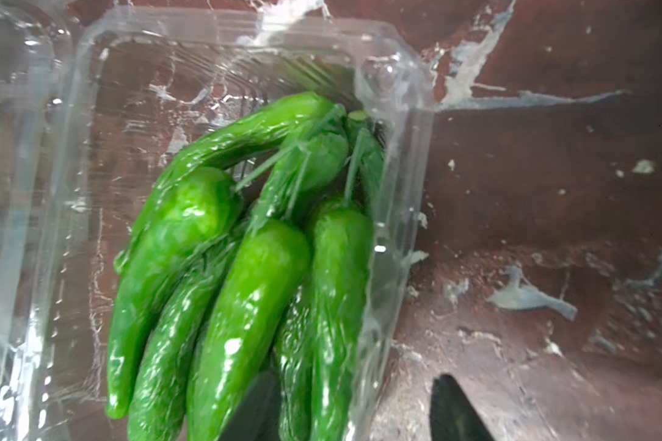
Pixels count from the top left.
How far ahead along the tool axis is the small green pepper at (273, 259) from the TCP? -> approx. 0.038 m
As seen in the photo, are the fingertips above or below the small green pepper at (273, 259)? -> below
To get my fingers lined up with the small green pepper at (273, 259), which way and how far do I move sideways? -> left by 0.025 m
